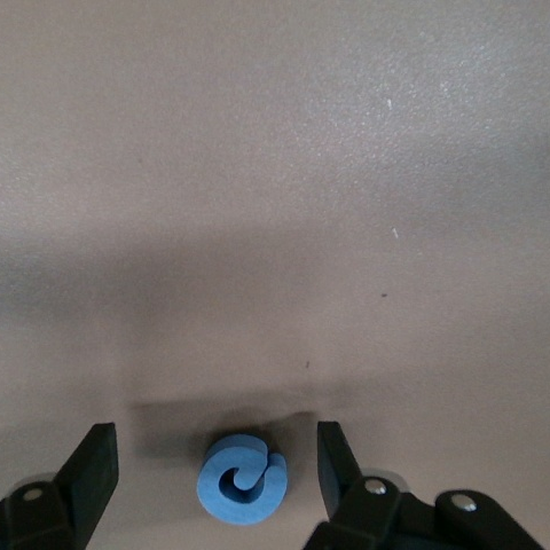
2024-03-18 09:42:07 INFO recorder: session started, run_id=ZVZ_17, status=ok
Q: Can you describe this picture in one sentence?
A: A small blue curled piece lies on a plain, pale brownish surface between the two black jaws of a gripper.
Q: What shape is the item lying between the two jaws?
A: It is a rounded, curled shape, like a thick spiral or a letter G.
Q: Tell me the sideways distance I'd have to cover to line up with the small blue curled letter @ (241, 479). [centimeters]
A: It comes to 0.9 centimetres to the right.
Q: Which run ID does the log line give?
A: The run ID is ZVZ_17.
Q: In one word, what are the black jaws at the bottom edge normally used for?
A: Gripping
